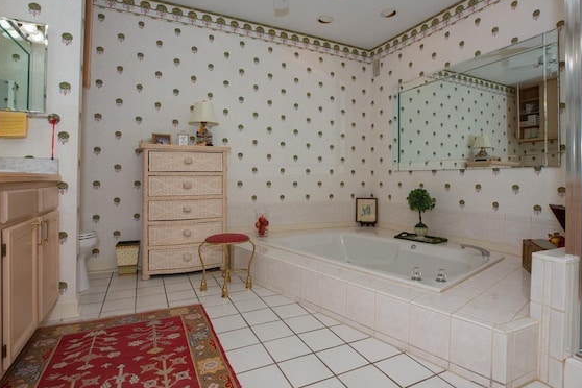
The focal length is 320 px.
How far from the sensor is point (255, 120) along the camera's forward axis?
3667 millimetres

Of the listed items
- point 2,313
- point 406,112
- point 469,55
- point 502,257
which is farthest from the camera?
point 406,112

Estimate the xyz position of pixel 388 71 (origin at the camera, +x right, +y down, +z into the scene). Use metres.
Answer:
(1.24, -1.57, 4.00)

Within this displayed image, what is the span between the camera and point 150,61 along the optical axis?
126 inches

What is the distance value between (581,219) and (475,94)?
194cm

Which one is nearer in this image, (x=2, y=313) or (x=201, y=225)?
(x=2, y=313)

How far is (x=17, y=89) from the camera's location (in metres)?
2.02

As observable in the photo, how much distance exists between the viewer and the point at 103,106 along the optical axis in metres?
3.04

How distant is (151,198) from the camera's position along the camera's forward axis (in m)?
2.86

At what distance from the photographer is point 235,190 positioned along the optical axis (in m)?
3.58

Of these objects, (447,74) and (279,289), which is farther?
(447,74)

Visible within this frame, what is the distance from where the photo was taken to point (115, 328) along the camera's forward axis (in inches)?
79.7

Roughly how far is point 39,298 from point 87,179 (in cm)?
161

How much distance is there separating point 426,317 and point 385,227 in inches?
93.6

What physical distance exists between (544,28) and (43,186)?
147 inches

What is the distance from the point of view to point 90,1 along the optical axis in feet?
7.82

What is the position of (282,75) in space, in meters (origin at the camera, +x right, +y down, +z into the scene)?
(-0.11, -1.43, 3.79)

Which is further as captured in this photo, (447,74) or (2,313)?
(447,74)

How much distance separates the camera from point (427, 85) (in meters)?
3.47

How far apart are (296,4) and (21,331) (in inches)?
132

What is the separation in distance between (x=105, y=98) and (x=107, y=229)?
1283 millimetres

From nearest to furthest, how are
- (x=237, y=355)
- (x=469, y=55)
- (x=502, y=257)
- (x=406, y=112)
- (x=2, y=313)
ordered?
(x=2, y=313), (x=237, y=355), (x=502, y=257), (x=469, y=55), (x=406, y=112)

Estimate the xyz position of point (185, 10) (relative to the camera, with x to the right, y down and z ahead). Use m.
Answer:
(-1.13, -1.95, 3.30)
